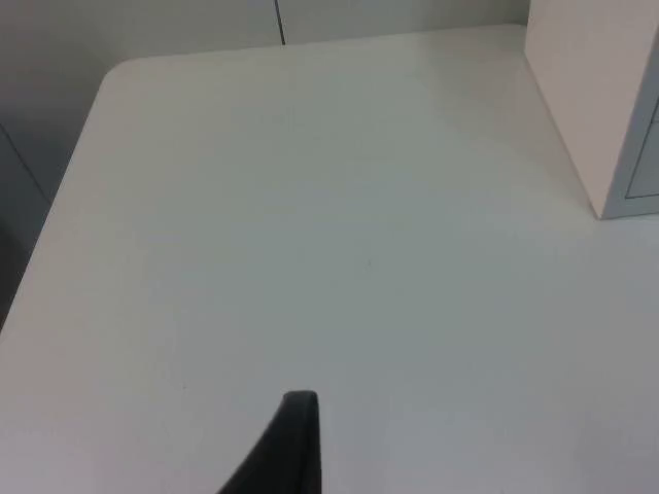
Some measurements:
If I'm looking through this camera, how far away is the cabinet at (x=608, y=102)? 0.484 metres
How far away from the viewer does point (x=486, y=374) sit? 0.444 metres
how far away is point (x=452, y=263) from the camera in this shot 0.512 metres
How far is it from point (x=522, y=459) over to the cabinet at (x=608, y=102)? 0.274 metres
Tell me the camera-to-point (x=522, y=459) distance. 0.401 metres
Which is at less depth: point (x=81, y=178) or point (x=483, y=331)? point (x=483, y=331)
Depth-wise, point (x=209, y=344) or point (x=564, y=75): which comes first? point (x=209, y=344)
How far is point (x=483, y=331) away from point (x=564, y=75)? 0.261 metres
